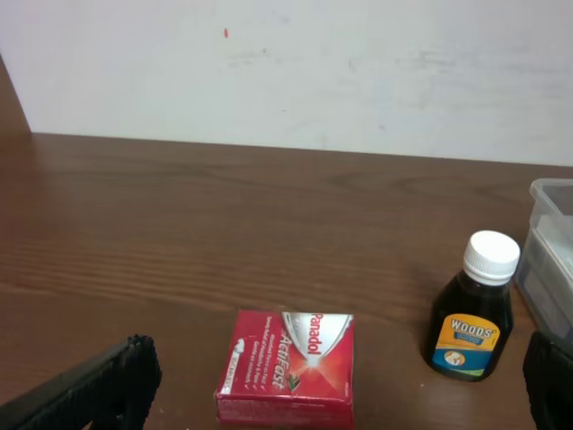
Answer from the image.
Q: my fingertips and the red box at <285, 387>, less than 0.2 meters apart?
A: yep
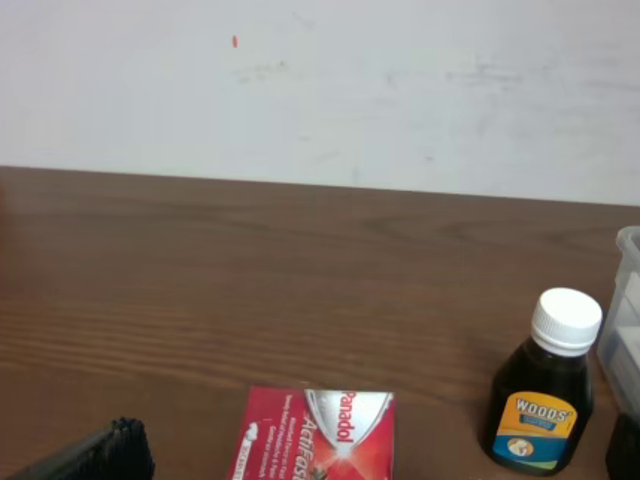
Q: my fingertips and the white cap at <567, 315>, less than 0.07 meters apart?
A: nope
